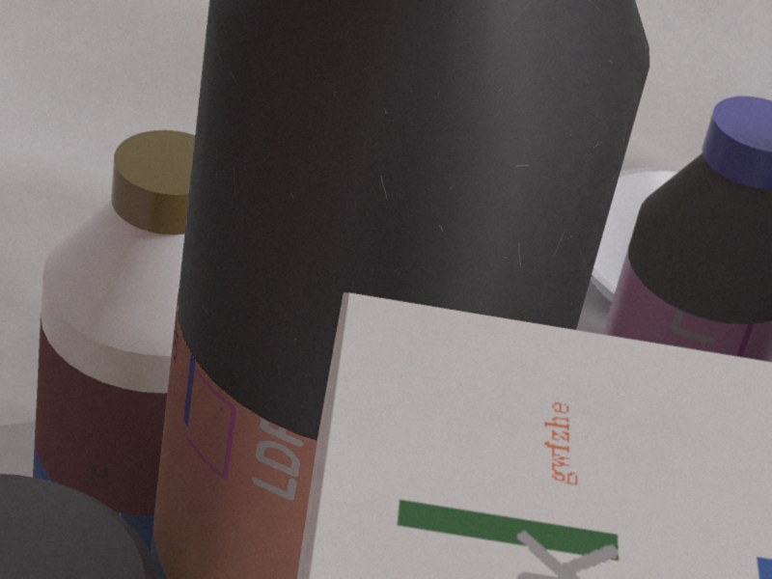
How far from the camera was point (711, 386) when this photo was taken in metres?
0.240

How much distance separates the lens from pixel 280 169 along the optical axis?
344mm

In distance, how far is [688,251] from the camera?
54.9 centimetres

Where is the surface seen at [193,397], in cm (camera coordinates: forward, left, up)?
(39.5, 4.1, -2.3)

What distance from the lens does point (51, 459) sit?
1.720 feet

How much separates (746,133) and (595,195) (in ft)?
0.635

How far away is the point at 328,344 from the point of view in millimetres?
360

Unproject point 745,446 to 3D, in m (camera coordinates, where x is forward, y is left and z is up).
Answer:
(0.231, -0.045, -0.020)

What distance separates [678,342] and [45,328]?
19.3 centimetres

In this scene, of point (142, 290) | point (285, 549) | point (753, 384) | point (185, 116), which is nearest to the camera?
point (753, 384)

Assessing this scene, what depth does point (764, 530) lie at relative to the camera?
220 millimetres

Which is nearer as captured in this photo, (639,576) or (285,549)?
(639,576)

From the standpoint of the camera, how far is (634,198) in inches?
28.35

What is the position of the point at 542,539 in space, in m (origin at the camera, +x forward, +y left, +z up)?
(0.213, -0.018, -0.029)

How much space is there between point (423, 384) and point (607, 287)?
0.433 metres

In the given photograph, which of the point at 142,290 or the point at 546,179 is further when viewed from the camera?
the point at 142,290

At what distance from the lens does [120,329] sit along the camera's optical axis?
0.485 m

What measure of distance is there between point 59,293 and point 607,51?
20.5 cm

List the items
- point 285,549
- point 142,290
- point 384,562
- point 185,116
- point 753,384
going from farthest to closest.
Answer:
point 185,116 > point 142,290 > point 285,549 > point 753,384 > point 384,562

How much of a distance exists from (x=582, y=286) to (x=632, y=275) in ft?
0.639

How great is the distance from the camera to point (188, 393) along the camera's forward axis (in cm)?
39.7

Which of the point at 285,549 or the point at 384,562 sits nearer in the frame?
the point at 384,562

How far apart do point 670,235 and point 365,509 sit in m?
0.355
